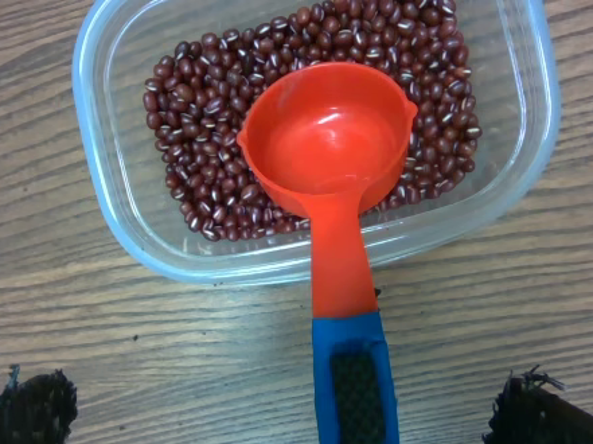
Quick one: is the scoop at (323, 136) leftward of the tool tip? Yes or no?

No.

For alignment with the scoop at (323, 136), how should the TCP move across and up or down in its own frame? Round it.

Right: 1 cm and up: 3 cm.

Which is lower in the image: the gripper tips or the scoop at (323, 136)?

The gripper tips.

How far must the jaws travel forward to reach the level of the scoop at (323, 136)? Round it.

Around 11 cm.

